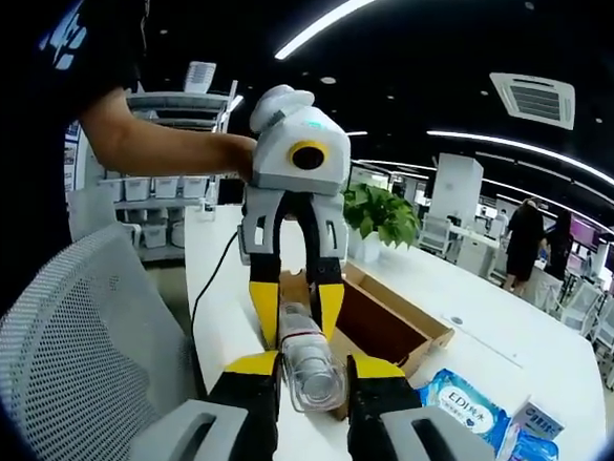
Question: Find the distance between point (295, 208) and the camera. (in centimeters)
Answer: 20.3 centimeters.

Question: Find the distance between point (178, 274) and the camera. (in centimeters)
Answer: 206.5 centimeters.

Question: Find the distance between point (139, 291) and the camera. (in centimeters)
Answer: 22.8 centimeters.

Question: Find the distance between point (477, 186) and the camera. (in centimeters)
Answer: 447.3 centimeters.

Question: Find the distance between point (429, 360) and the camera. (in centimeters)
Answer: 32.9 centimeters.

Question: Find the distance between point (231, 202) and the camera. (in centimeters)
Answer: 280.1 centimeters.

